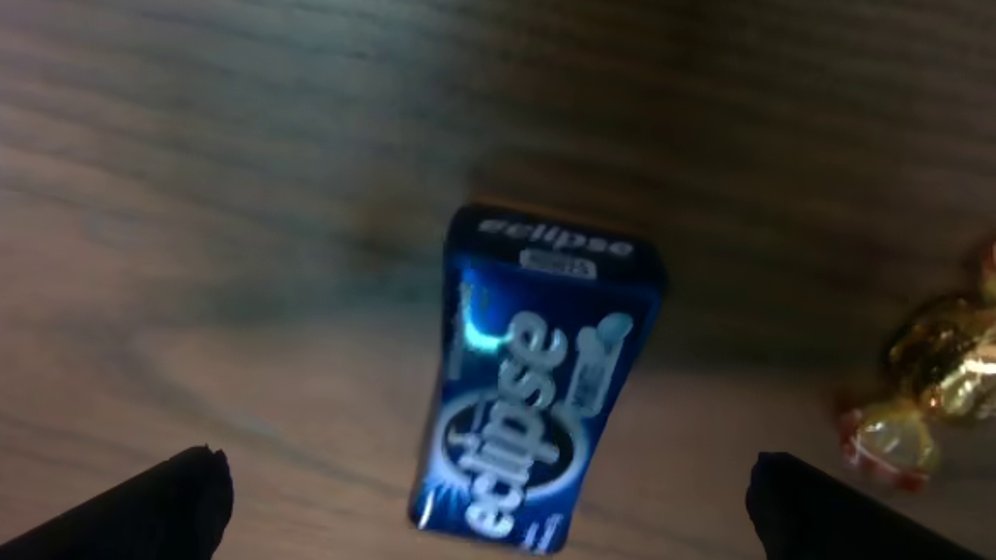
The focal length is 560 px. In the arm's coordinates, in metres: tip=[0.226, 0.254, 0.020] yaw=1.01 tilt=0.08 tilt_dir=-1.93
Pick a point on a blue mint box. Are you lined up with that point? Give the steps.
Blue mint box: at (553, 283)
Spot straight below the gripper: (501, 417)
Error right in the image ≈ 0.007 m
Error up in the image ≈ 0.029 m
Image right, in the arm's axes = (cos(yaw), sin(yaw)) = (cos(1.01), sin(1.01)) = (0.532, 0.847)
Image up, in the arm's axes = (-sin(yaw), cos(yaw)) = (-0.847, 0.532)
Move = error right × image right + error up × image up = 0.007 × (0.532, 0.847) + 0.029 × (-0.847, 0.532) = (-0.021, 0.021) m
New position = tip + move = (0.226, 0.254) + (-0.021, 0.021) = (0.205, 0.275) m
Distance to move = √((-0.021)² + 0.021²) = 0.030 m
Lined up (within 0.02 m)? 0.030 ≥ 0.02, so no
